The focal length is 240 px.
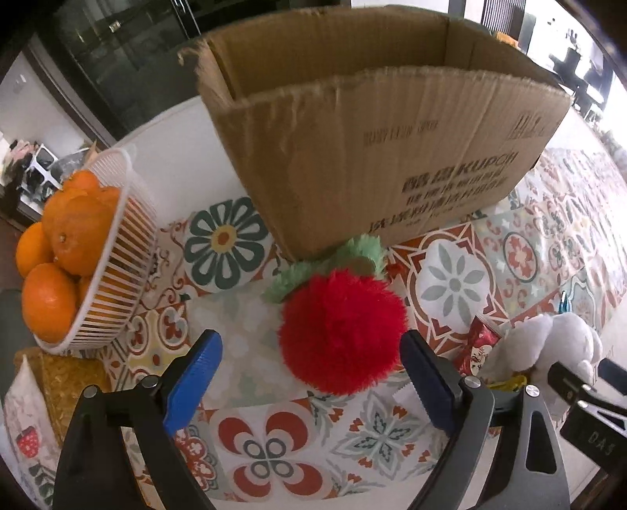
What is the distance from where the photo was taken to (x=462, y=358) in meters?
0.143

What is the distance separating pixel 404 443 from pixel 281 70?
0.311 m

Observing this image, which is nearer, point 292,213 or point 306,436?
point 292,213

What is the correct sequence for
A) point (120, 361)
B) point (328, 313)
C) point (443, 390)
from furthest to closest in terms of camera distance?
point (120, 361) → point (328, 313) → point (443, 390)

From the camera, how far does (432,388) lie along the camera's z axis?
0.074 m

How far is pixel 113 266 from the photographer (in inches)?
6.15

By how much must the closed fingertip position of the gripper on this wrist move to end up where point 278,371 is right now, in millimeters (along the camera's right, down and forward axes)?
(-24, 46, 42)

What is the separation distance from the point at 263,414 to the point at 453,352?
0.158 meters

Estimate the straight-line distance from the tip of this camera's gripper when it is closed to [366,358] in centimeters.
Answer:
3.5

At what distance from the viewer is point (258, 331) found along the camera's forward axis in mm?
185

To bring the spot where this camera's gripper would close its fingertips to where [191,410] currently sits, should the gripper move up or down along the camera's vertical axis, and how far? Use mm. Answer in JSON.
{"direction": "down", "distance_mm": 21}

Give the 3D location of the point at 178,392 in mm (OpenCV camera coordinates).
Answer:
(-47, 44, 67)

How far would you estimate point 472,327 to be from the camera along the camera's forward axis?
0.510 feet

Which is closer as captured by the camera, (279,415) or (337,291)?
(337,291)

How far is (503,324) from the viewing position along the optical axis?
0.516 feet

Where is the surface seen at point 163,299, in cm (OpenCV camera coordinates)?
(-14.5, 3.2, 20.5)

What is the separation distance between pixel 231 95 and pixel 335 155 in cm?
14.8

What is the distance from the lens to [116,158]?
0.667 feet

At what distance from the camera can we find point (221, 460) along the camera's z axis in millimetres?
149

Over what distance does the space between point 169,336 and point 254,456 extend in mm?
132

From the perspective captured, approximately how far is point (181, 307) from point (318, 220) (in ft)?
0.541

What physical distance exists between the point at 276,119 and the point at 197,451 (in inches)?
9.72

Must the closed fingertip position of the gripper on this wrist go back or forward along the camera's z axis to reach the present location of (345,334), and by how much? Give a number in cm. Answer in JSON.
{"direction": "back", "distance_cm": 1.8}

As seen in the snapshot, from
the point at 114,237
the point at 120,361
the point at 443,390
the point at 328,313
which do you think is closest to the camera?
the point at 443,390

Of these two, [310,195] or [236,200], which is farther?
[236,200]

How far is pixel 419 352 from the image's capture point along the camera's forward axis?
8.9 cm

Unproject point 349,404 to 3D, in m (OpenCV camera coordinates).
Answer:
(0.029, 0.103, 0.158)
